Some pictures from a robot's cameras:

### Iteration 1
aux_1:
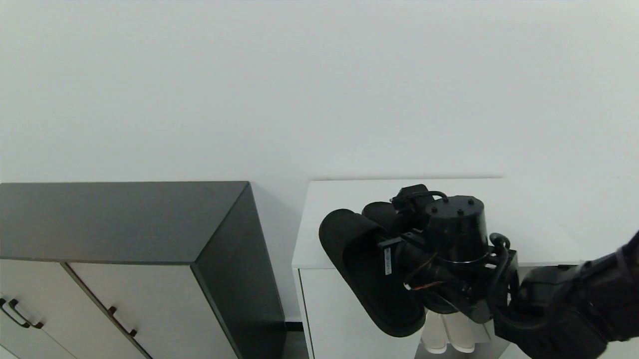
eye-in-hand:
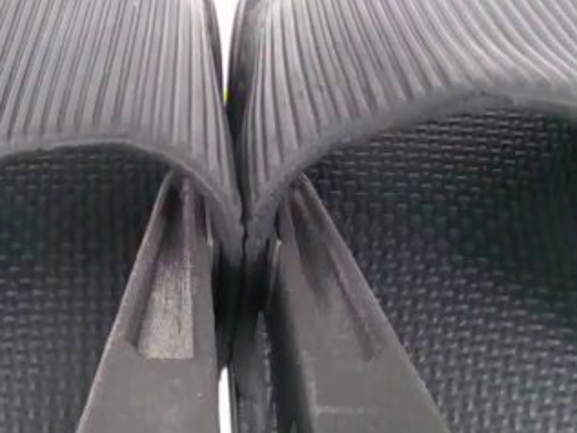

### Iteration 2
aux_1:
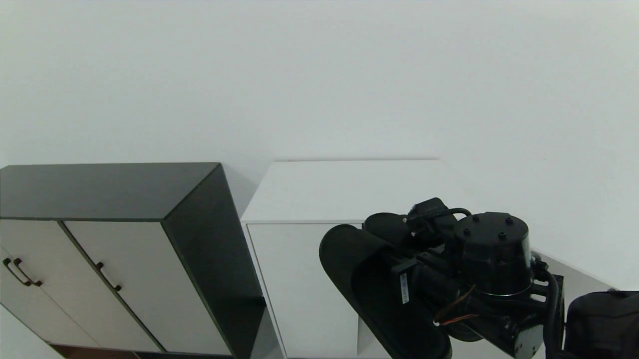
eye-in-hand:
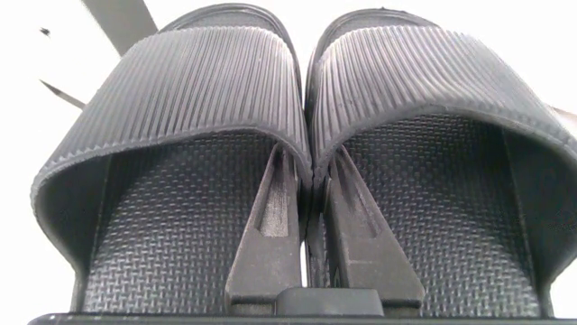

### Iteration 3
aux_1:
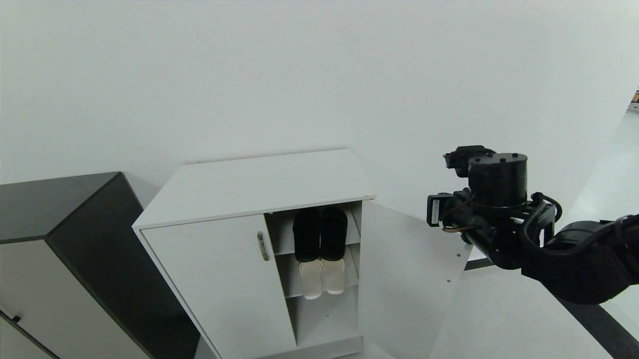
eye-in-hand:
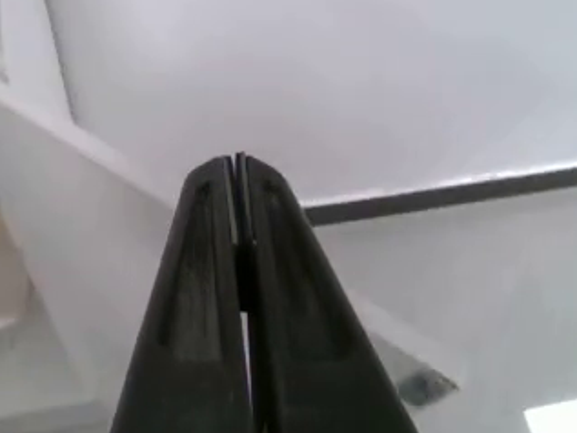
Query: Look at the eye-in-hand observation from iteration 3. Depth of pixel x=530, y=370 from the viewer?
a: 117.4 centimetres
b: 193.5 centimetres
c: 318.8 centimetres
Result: a
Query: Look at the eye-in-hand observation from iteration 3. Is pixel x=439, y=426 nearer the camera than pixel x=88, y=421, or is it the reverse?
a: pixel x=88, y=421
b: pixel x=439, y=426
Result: a
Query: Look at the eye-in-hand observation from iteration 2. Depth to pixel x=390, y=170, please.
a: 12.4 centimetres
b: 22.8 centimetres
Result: a
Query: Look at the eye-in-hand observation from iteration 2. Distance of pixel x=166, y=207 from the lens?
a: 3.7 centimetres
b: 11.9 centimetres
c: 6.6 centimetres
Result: b
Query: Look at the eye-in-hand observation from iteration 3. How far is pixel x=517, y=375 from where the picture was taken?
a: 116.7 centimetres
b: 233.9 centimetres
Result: a
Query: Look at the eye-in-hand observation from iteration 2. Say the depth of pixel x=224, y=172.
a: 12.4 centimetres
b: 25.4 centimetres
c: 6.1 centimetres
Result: a
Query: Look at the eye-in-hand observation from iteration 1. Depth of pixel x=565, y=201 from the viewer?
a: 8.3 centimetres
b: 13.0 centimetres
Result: b
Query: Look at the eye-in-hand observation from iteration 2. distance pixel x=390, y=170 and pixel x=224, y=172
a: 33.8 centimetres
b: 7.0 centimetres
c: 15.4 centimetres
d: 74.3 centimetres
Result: b
